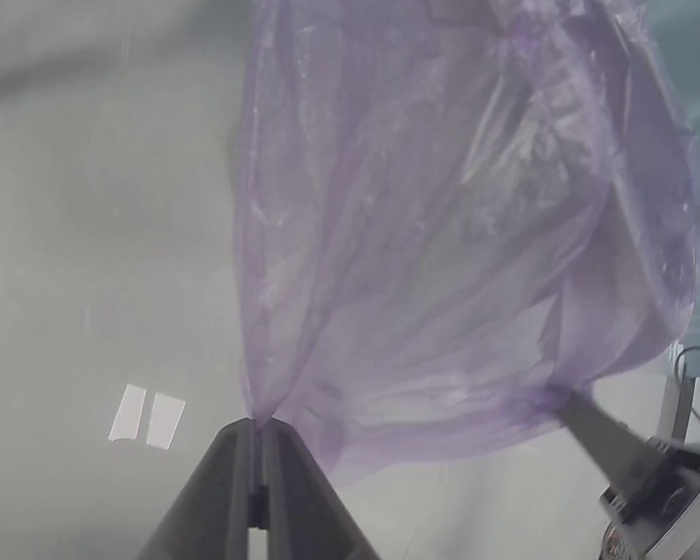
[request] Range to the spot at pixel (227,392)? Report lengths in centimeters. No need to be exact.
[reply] ~25 cm
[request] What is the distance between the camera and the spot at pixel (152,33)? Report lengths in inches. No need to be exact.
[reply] ~9 in
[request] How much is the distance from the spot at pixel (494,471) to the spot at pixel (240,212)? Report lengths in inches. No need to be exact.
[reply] ~19 in
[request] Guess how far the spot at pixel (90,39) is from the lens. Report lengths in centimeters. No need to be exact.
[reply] ~18 cm
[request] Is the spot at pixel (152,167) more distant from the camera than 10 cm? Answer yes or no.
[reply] yes
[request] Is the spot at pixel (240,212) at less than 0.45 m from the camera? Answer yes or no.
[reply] yes
